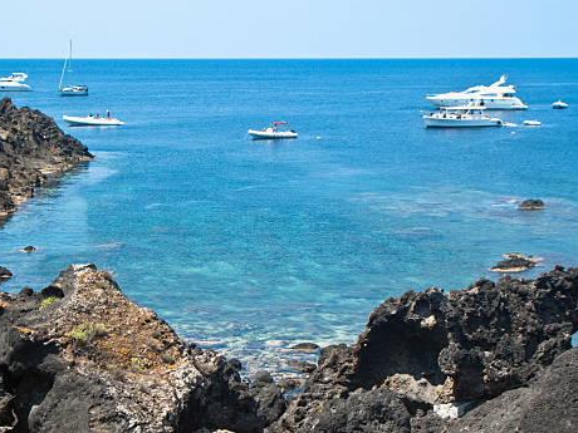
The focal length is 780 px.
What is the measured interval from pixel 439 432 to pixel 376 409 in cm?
97

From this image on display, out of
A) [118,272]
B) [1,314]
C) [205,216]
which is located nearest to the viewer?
[1,314]

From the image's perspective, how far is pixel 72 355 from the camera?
10.8 metres

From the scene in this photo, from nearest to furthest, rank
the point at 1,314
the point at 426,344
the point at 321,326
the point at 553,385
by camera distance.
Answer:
the point at 553,385, the point at 1,314, the point at 426,344, the point at 321,326

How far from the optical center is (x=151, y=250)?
4393 cm

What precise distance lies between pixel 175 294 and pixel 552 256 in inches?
803

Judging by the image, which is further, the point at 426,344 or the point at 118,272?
the point at 118,272

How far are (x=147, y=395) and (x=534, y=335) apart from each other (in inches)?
347

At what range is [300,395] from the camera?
54.8ft

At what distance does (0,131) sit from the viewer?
72.0m

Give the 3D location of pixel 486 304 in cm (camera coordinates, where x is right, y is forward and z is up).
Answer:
(413, 1661, -184)

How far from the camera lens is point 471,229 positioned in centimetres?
4954

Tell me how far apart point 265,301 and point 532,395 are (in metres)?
24.9

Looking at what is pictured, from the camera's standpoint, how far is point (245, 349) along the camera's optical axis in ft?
93.2

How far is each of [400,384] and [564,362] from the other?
6.57m

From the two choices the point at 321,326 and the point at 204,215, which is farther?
the point at 204,215

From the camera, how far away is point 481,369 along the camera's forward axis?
44.4 feet

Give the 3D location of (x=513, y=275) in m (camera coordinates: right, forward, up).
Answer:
(10.86, 38.58, -2.87)

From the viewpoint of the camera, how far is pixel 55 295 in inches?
548

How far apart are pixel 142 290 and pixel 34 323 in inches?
975

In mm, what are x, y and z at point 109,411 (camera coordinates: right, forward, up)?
(-2188, 9465, -2382)

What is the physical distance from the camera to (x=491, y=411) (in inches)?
436

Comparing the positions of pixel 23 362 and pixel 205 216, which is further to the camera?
pixel 205 216
